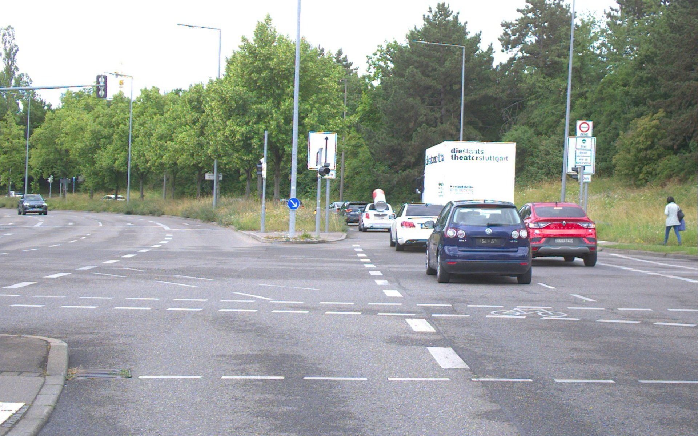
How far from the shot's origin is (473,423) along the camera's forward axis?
842cm

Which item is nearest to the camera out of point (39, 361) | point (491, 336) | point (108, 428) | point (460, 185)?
point (108, 428)

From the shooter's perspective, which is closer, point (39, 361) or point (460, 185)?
point (39, 361)

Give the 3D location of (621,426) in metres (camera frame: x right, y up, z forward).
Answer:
(1.86, -1.43, 8.43)

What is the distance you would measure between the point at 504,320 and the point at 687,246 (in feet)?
77.0

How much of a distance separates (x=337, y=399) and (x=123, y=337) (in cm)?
418

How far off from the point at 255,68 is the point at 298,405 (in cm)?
5490

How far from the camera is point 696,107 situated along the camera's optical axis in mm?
71274

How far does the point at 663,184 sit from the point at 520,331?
58625 mm

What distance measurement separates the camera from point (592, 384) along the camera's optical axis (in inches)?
403

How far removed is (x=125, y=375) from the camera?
10.5 meters

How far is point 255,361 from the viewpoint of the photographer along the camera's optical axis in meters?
11.2

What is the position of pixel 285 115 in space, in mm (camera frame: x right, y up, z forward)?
(-2970, 4760, 60803)

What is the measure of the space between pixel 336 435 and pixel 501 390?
2.29 meters

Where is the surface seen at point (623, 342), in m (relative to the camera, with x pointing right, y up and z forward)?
(2.97, -1.37, 13.35)

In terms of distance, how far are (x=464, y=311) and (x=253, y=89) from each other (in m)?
45.5

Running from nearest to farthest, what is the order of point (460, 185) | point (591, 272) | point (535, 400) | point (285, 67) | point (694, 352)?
point (535, 400) → point (694, 352) → point (591, 272) → point (460, 185) → point (285, 67)

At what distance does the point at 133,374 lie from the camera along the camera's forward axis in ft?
34.2

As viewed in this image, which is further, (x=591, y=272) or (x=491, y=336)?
(x=591, y=272)

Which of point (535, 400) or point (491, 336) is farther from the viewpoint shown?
point (491, 336)

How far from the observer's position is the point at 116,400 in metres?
9.15

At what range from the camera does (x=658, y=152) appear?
7091 cm

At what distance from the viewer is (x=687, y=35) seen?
70201 millimetres
